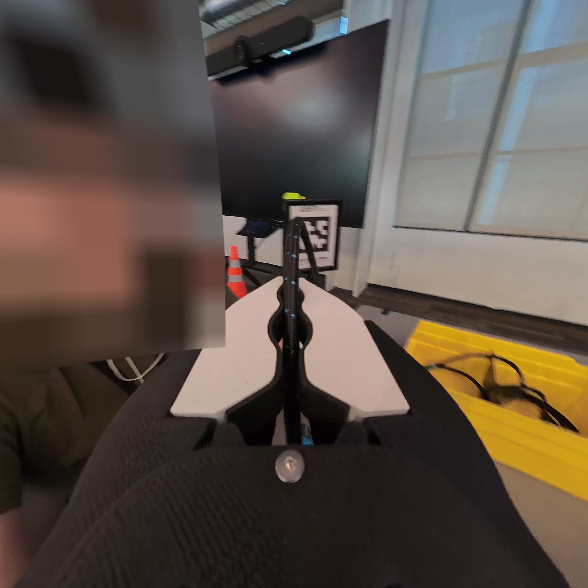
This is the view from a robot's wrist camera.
Prompt: The spot at pixel [231, 195] — depth? Measure in metres. Digits only.
Response: 1.98

Prompt: The yellow bin at [515, 432] — depth? Measure in metres. Digits only.
Response: 0.33

Prompt: The orange cone at [237, 273] — depth? Measure in metres. Digits only.
Response: 2.01

Prompt: The spot at pixel [402, 276] — depth? Measure in metres. Digits only.
Response: 2.88

Prompt: The spot at pixel [470, 382] — depth? Measure in metres. Digits only.
Response: 0.51

Prompt: The spot at pixel [243, 21] — depth? Measure in metres. Digits only.
Response: 2.67

Prompt: Report the depth value at the spot at pixel [55, 585]. Measure in metres. Digits only.
Response: 0.04

Prompt: Could you tell me how far apart the yellow bin at [515, 432] and the spot at pixel [243, 21] really are? Measure in metres. Digits only.
Response: 4.00

